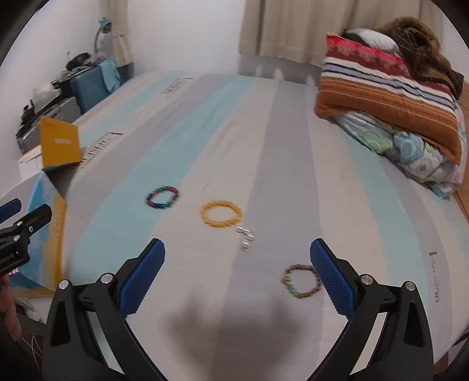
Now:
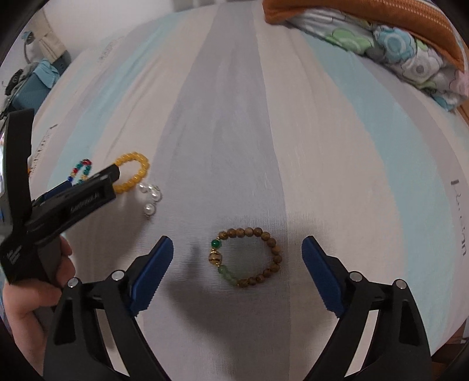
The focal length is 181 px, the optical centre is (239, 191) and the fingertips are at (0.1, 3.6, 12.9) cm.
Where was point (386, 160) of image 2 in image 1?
[382, 237]
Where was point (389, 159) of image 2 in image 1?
[384, 236]
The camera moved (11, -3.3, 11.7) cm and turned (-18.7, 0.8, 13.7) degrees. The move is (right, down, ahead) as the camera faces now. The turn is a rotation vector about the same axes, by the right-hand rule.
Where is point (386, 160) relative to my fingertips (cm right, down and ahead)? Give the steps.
In image 1: (382, 237)
Lens distortion: too large to triangulate
Depth by eye ≈ 18.4 cm
Right of the camera ≈ 20.1 cm
Down from the camera ≈ -4.3 cm
Offset = (right, down, depth) − fingertips = (20.1, -4.3, 18.4) − (0.1, 3.6, 12.9) = (20.0, -7.9, 5.5) cm
Would the fingertips close on that exact spot? no
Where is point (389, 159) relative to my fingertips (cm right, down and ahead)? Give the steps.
In image 1: (384, 236)
Lens distortion: too large to triangulate
Depth by eye ≈ 18.4 cm
Right of the camera ≈ 20.8 cm
Down from the camera ≈ -4.4 cm
Offset = (right, down, depth) − fingertips = (20.8, -4.4, 18.4) − (0.1, 3.6, 12.9) = (20.7, -8.0, 5.5) cm
Would the fingertips close on that exact spot? no
